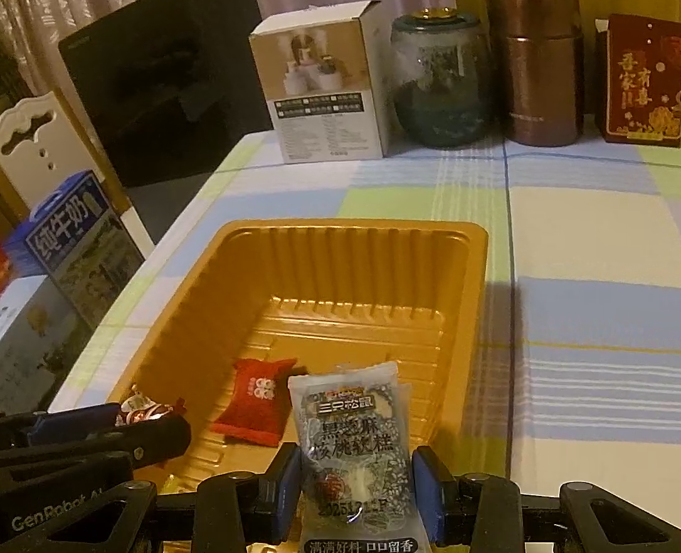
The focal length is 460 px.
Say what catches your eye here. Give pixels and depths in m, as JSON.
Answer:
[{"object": "bench", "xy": [641, 261], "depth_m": 0.343}, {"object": "grey sesame-walnut cake packet", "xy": [352, 437], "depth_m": 0.138}]

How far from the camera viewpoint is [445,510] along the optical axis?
0.284 feet

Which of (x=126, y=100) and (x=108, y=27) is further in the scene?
(x=126, y=100)

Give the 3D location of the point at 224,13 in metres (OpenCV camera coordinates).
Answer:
(-0.217, -0.498, 0.757)

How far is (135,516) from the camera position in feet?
0.229

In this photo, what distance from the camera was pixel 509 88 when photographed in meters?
0.504

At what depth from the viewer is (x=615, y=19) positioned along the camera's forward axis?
0.393 metres

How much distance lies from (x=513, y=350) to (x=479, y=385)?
39 mm

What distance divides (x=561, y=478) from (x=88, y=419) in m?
0.257

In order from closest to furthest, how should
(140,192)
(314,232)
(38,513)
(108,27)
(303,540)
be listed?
(38,513), (303,540), (314,232), (108,27), (140,192)

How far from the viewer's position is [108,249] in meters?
0.879

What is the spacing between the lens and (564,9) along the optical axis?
41.6 cm

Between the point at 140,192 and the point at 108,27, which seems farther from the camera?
the point at 140,192

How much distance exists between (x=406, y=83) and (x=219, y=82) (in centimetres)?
38.2

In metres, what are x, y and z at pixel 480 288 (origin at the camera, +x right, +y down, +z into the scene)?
(0.084, 0.006, 0.274)

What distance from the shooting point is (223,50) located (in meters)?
0.760

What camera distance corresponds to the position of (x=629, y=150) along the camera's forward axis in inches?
18.83

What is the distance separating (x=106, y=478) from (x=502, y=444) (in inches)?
8.69
